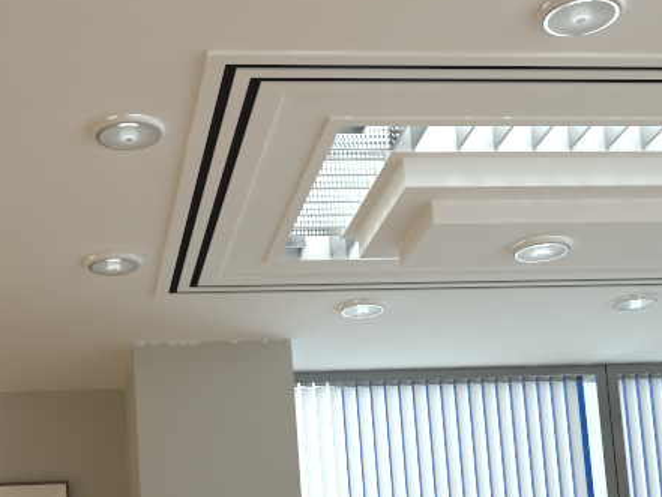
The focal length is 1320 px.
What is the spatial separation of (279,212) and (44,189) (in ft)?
2.93

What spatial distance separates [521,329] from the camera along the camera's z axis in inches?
270

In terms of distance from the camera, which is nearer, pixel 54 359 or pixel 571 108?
pixel 571 108

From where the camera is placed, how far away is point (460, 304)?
6345 millimetres

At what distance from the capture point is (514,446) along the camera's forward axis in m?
7.59

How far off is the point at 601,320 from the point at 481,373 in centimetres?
94

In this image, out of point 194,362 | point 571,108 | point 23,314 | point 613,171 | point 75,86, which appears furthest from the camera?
point 194,362

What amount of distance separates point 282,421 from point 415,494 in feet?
3.87

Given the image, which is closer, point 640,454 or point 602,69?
point 602,69

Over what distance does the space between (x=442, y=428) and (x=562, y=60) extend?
3775mm

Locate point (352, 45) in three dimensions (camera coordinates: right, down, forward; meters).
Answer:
(0.05, -0.55, 3.88)

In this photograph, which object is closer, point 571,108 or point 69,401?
point 571,108

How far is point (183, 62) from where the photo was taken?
12.7 feet

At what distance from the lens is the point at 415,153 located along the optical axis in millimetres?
4634

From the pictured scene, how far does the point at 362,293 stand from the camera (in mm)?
6015

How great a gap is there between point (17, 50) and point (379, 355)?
374 centimetres

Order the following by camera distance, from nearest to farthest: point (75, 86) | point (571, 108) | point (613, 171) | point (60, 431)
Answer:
point (75, 86), point (571, 108), point (613, 171), point (60, 431)

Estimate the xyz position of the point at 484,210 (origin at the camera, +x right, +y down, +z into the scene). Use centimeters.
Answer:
(53, -12, 480)

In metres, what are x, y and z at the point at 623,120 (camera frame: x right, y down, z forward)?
(0.94, -0.39, 4.51)

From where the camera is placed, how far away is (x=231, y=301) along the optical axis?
6010 millimetres

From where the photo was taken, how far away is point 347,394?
7.45 m

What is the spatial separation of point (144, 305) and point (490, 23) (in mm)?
2615

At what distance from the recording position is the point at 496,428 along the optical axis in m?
7.56
